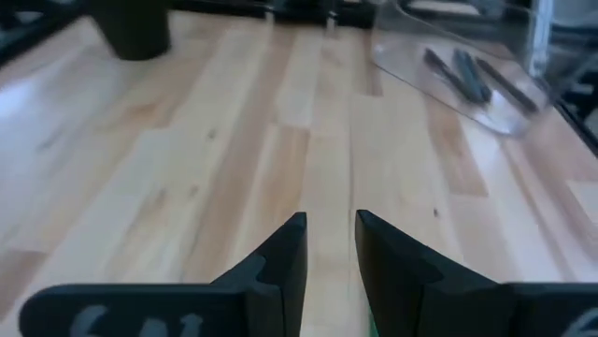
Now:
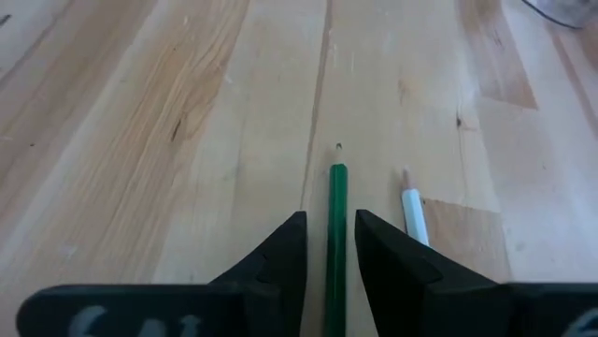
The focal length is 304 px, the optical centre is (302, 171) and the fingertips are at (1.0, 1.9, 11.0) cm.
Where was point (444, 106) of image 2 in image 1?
[425, 204]
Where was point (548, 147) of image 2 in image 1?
[496, 222]
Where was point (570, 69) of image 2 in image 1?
[513, 166]
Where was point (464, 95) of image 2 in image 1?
[438, 194]
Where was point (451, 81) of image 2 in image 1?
[429, 187]
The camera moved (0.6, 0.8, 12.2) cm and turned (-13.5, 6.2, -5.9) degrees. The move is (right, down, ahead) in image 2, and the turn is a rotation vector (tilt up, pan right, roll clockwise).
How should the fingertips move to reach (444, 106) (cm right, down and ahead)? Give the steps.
Match in image 1: (425, 204)
Lens distortion: small
Without the rotation = (425, 204) rotated by (13.5, -6.2, 5.9) degrees = (388, 143)
Shift in x = 388 - 444 = -56 px
Pixels from centre = 388 - 302 = 86 px
Depth = (focal length · move right - pixels from centre · move ahead) / shift = (304 · 0.6 - 86 · 12.2) / (-56) = (182.4 - 1049.2) / (-56) = -866.8 / (-56) = 15.5 cm
Right of the camera = (x - centre x) · depth / focal length = (444 - 302) · 15.5 / 304 = 7.2 cm
Down from the camera = (y - centre y) · depth / focal length = (106 - 171) · 15.5 / 304 = -3.3 cm
Offset = (right, down, depth) - fingertips = (7.2, -3.3, 15.5) - (1.0, 1.9, 11.0) = (6.2, -5.2, 4.5) cm
If I closed now, would that point be between the fingertips? no
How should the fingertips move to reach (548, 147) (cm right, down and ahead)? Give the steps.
Match in image 1: (496, 222)
Lens distortion: small
Without the rotation = (496, 222) rotated by (13.5, -6.2, 5.9) degrees = (447, 166)
Shift in x = 447 - 548 = -101 px
Pixels from centre = 447 - 302 = 145 px
Depth = (focal length · move right - pixels from centre · move ahead) / shift = (304 · 0.6 - 145 · 12.2) / (-101) = (182.4 - 1769) / (-101) = -1586.6 / (-101) = 15.7 cm
Right of the camera ≈ 12.9 cm
Down from the camera ≈ -1.2 cm
Offset = (right, down, depth) - fingertips = (12.9, -1.2, 15.7) - (1.0, 1.9, 11.0) = (11.9, -3.1, 4.7) cm
If I closed now, would that point be between the fingertips? no
